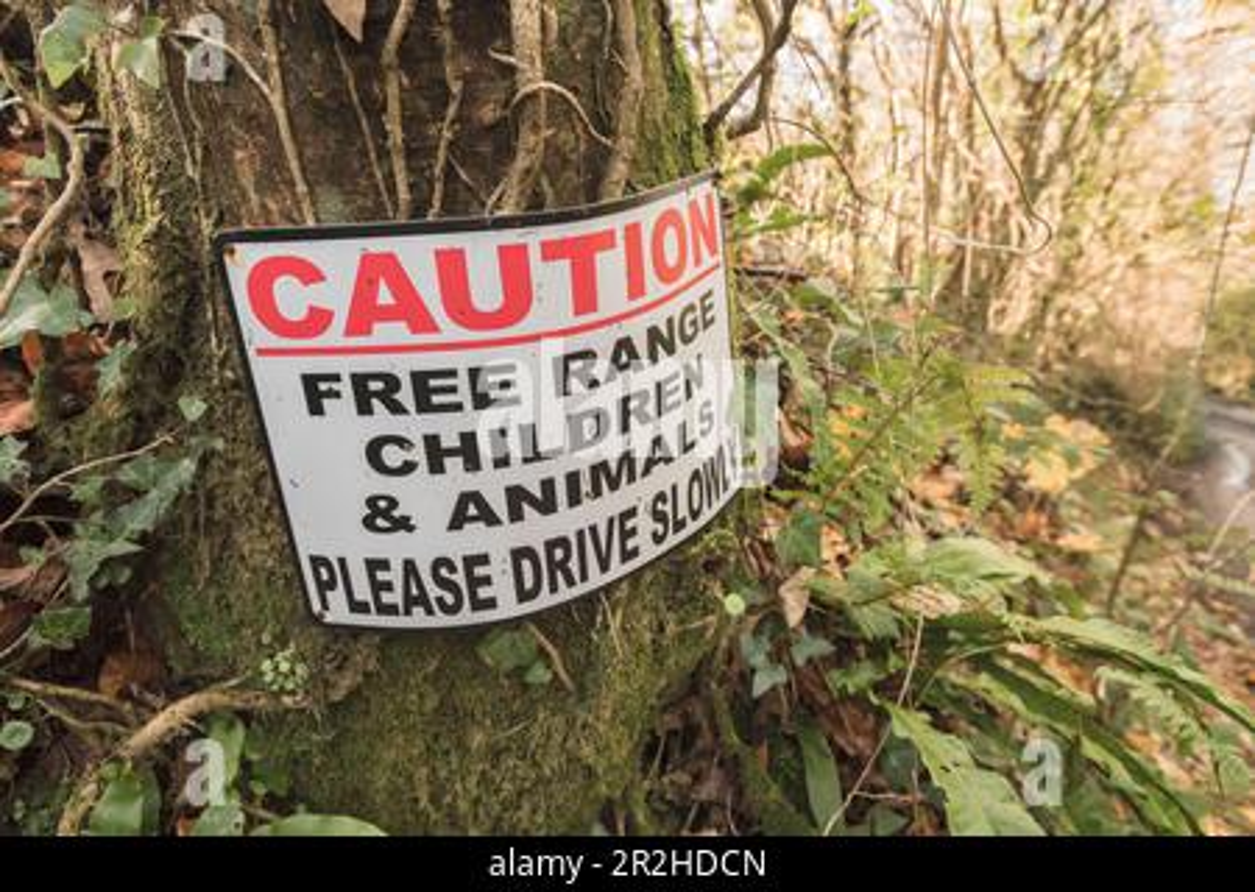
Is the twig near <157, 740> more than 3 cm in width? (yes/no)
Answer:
no
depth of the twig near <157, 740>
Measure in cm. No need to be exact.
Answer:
54 cm or so.
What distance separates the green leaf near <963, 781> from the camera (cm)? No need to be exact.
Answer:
That's 58 cm.
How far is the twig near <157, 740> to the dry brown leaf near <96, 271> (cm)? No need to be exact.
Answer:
Roughly 29 cm in a straight line.
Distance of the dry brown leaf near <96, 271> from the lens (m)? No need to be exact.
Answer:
0.57 m or so.
